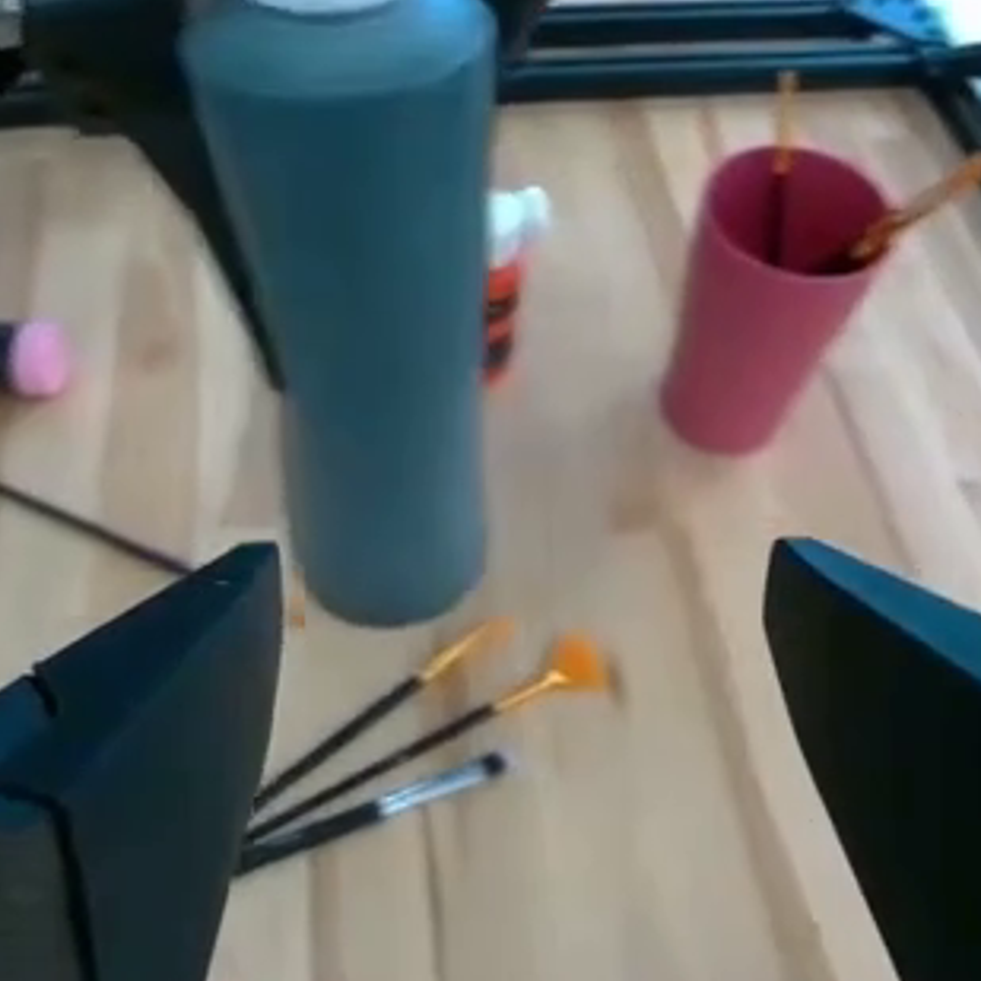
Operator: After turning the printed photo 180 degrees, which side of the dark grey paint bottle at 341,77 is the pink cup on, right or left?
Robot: left
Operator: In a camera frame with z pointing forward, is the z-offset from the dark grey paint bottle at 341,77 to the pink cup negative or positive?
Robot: positive
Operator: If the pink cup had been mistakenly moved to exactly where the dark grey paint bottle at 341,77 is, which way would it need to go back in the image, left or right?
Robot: right
